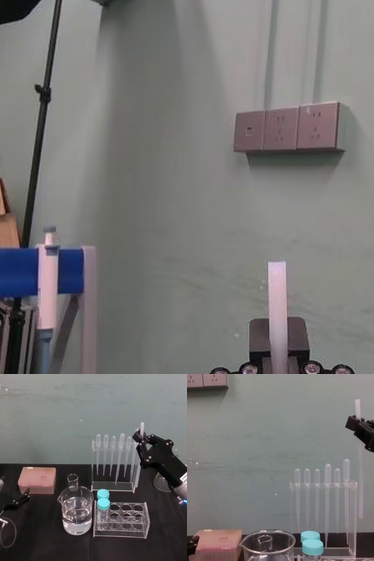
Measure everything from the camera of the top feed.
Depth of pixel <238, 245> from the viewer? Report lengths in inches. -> Roughly 37.9 in from the viewpoint.
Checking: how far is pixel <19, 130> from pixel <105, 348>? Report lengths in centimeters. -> 123.8 cm
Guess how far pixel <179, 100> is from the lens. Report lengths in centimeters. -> Pixel <179, 100> sits about 118.4 cm away.
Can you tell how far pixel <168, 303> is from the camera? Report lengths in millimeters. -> Roughly 1142 mm.
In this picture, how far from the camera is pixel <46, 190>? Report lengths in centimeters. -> Pixel <46, 190> sits about 181.3 cm away.
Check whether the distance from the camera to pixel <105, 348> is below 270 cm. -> Yep
